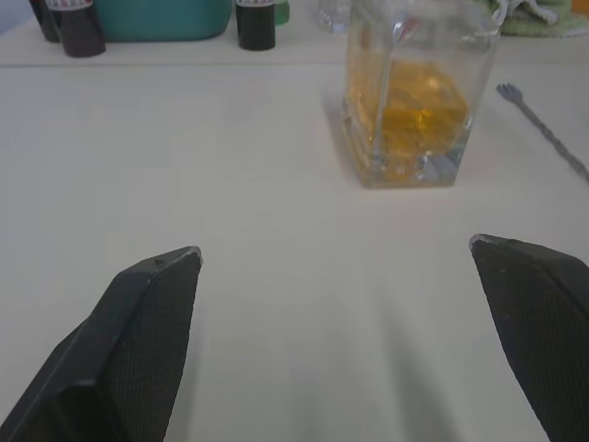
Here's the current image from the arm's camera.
How far does pixel (564,177) lie from the point of view of this shot? In millimeters, please. Just the number.
Answer:
228
Could you tell me how far apart pixel (531,253) and pixel (507,34) really are? In millimeters, please. Just the number.
Answer:
462
Out of pixel (531,253) and pixel (507,34), which one is the farther away?
Answer:
pixel (507,34)
Guess how far pixel (130,354) is from the lens. In millimeters, please. Just the number.
Answer:
63
How far is pixel (524,137) from where the picture was taken? In millimeters, please. Just the number.
Answer:
264
For the log: distance between pixel (130,354) and pixel (163,434)? In millimeters, please. Just the number.
Answer:
19
